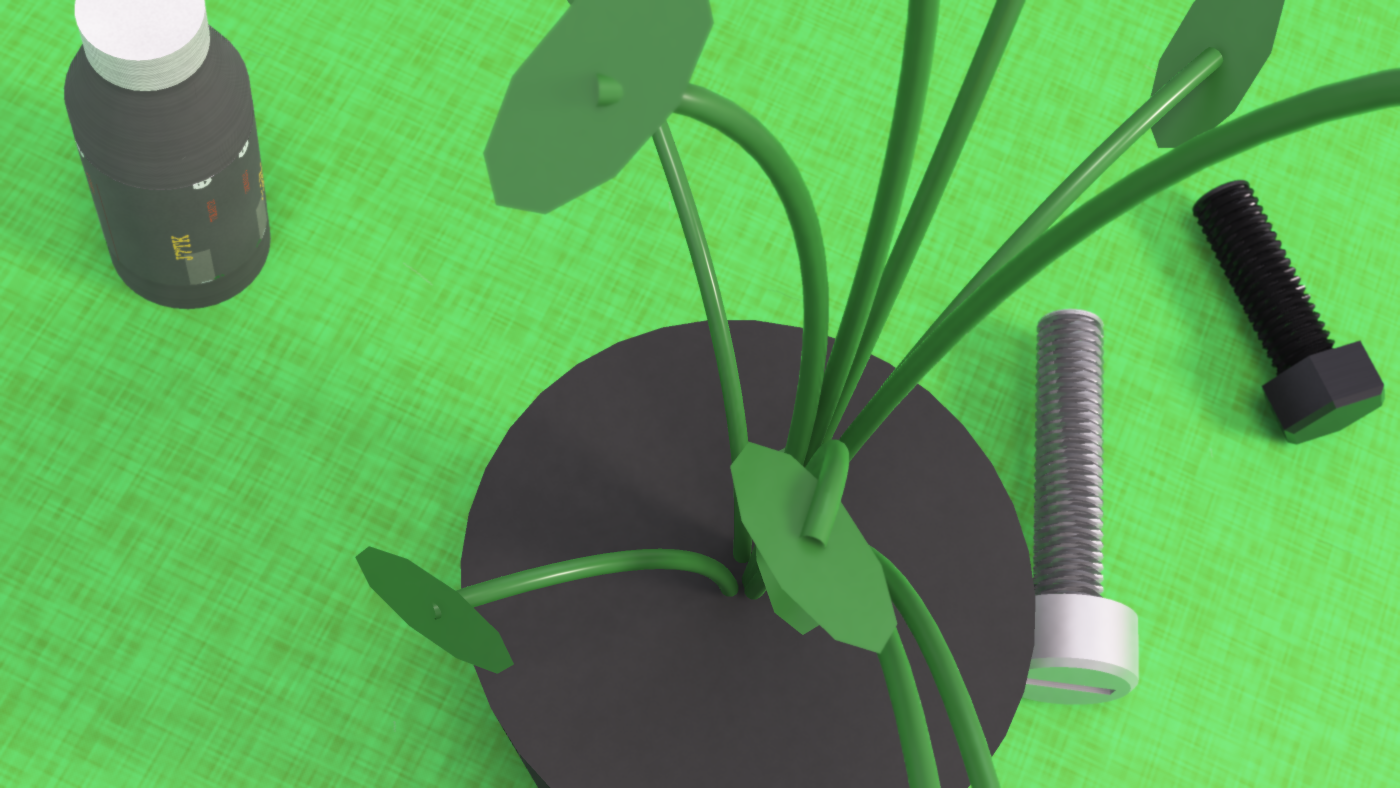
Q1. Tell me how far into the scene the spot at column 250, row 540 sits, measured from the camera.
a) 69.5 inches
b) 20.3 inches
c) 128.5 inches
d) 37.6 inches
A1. b

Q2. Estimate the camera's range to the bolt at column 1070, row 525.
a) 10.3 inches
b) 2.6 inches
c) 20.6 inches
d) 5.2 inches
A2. c

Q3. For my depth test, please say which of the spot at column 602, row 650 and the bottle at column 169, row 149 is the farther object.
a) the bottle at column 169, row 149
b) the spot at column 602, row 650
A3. a

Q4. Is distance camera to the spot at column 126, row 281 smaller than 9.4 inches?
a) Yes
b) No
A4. b

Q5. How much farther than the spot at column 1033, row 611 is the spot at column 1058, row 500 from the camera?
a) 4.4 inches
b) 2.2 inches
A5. a

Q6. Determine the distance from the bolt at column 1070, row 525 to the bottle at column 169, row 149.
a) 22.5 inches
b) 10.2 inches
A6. b

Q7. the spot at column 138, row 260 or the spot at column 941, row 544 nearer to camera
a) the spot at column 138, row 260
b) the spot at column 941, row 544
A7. b

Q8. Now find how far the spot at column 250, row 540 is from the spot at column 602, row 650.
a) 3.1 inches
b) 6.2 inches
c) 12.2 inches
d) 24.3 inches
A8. b

